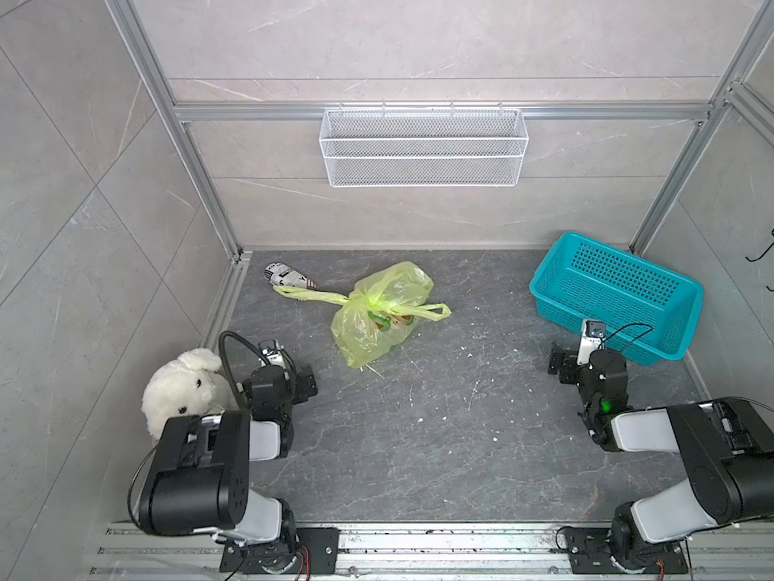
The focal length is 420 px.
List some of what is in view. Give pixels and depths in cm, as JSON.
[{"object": "white wire mesh basket", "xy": [476, 152], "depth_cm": 90.0}]
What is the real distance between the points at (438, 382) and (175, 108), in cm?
83.6
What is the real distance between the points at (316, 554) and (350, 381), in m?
0.338
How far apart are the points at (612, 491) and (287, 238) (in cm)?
102.1
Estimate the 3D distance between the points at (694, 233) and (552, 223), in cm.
34.0
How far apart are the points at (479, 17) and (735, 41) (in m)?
0.513
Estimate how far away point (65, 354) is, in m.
0.689
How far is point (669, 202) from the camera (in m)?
1.108
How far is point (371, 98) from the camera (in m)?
0.928
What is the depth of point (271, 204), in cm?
115.1
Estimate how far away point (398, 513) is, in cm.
79.8
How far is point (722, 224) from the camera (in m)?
0.955
